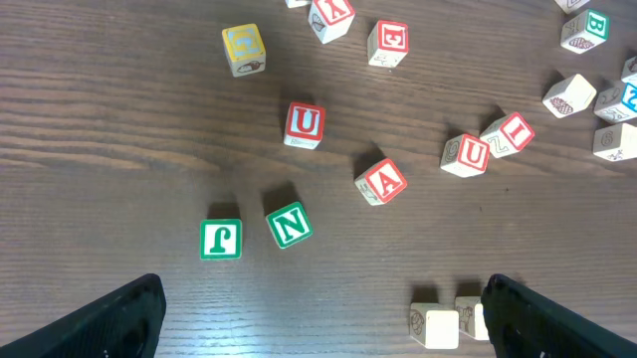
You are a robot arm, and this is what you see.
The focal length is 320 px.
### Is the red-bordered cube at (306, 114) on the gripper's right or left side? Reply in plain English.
Relative to the gripper, the red-bordered cube at (306, 114) is on the left.

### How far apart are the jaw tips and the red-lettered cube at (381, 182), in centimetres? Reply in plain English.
The red-lettered cube at (381, 182) sits 19.3 centimetres from the gripper's fingertips.

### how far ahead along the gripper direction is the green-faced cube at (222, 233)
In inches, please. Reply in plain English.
Moving straight along its axis, the tool tip reaches the level of the green-faced cube at (222, 233) after 5.2 inches.

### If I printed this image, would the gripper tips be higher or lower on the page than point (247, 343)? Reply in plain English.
The gripper tips are higher in the image.

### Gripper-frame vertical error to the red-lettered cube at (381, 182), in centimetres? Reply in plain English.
The up/down move of the end effector in its own frame that lines it up with the red-lettered cube at (381, 182) is 5.2 centimetres down.

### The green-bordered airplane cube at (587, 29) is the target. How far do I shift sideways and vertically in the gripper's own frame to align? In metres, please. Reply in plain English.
In the gripper's own frame, pointing the fingers straight at the green-bordered airplane cube at (587, 29) calls for a shift of 0.293 metres right and 0.066 metres up.

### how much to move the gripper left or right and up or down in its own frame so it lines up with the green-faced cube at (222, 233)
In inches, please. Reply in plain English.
The in-plane displacement from the gripper axis to the green-faced cube at (222, 233) amounts to 2.9 inches left and 2.9 inches down.

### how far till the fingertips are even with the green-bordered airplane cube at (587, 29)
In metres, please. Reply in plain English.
The forward distance from the fingertips along the approach axis to the green-bordered airplane cube at (587, 29) is 0.320 metres.

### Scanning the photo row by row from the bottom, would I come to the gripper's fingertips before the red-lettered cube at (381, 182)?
Yes.

